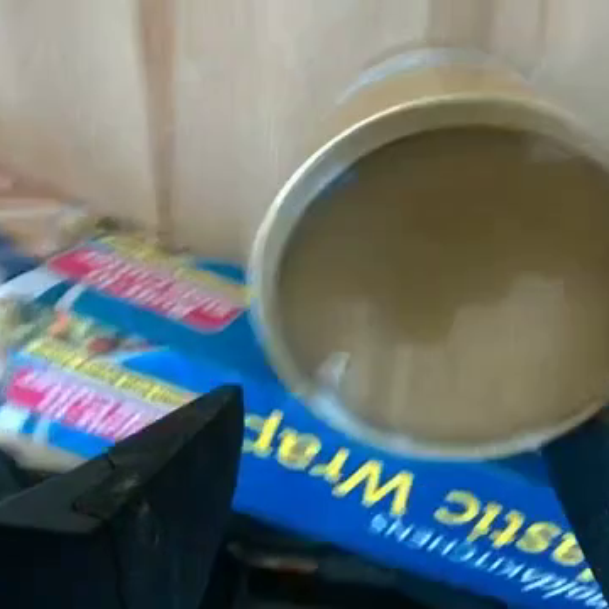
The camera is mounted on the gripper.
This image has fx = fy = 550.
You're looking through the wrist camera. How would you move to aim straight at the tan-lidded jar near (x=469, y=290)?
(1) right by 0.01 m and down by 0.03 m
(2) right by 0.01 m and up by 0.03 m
2
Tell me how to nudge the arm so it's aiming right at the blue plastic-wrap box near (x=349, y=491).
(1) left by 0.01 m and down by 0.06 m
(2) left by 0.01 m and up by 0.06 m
1
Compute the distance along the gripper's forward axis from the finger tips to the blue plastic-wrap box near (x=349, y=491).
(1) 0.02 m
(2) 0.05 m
2
